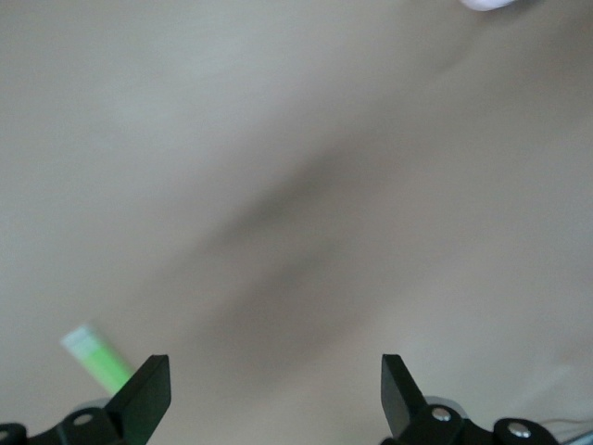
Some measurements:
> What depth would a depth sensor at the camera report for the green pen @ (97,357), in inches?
roughly 19.0 inches
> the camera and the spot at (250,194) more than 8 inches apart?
yes
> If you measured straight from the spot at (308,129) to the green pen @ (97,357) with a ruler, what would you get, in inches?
roughly 16.2 inches
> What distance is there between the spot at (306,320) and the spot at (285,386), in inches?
roughly 4.6 inches
